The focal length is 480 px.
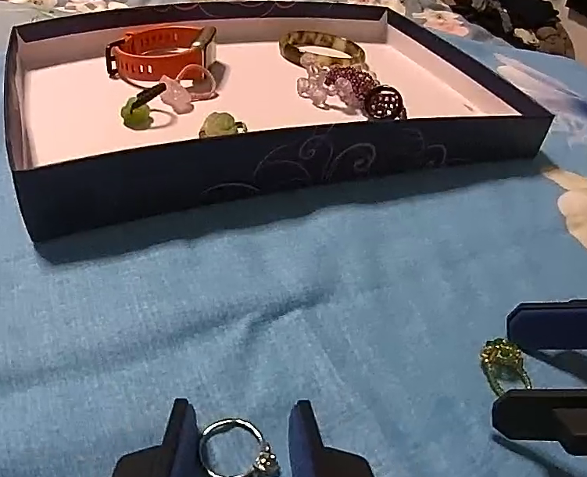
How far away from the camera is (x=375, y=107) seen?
265 mm

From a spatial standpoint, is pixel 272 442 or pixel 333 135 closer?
pixel 272 442

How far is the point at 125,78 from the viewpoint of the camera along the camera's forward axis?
266mm

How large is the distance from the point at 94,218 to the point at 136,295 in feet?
0.126

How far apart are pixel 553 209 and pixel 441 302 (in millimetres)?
122

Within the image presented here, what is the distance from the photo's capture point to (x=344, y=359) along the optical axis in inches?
5.85

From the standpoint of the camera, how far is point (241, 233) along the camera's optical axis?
0.601ft

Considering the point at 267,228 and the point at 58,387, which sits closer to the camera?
the point at 58,387

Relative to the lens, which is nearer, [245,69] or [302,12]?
[245,69]

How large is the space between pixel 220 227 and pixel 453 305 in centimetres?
9.4

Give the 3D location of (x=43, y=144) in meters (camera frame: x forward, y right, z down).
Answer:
(0.208, -0.119, -0.049)

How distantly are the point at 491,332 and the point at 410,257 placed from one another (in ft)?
0.145

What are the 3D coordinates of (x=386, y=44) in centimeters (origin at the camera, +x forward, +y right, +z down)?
(39.1, 8.3, -16.9)

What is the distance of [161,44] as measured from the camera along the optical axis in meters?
0.298

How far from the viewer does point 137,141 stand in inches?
8.58

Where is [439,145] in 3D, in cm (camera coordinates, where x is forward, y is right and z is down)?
(23.3, 7.4, -4.8)

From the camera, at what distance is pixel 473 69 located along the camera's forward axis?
0.321m

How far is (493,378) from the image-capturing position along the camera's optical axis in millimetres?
151

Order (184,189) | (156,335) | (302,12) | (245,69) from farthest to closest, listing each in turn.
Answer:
(302,12) → (245,69) → (184,189) → (156,335)

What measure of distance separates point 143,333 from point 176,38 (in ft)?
0.757

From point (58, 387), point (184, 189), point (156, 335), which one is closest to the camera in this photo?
point (58, 387)

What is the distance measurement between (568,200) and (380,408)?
7.84 inches

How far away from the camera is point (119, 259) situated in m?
0.162
